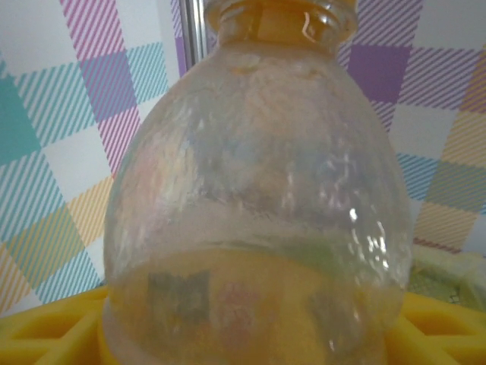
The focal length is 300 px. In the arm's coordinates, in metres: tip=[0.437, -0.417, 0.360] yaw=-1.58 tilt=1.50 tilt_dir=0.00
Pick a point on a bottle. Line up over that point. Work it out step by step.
Bottle: pixel (259, 239)
Spot straight below the gripper: (241, 296)
Gap right in the picture: about 0.004 m
Gap up in the picture: about -0.017 m (measured in the arm's xy plane; from this camera angle, the point appears above the landing spot)
Picture right, in the arm's axes = (cos(yaw), sin(yaw)) = (cos(-1.58), sin(-1.58)) = (-0.009, -1.000)
Picture up, in the arm's axes = (-sin(yaw), cos(yaw)) = (1.000, -0.009)
Move = gap right * picture right + gap up * picture up = 0.004 * (-0.009, -1.000) + (-0.017) * (1.000, -0.009) = (-0.017, -0.004) m
Goal = tip + move = (0.437, -0.417) + (-0.017, -0.004) = (0.420, -0.421) m
Length of the move = sqrt((-0.017)^2 + (-0.004)^2) = 0.017 m
Lined up before the move (within 0.02 m)? 0.017 < 0.02, so yes
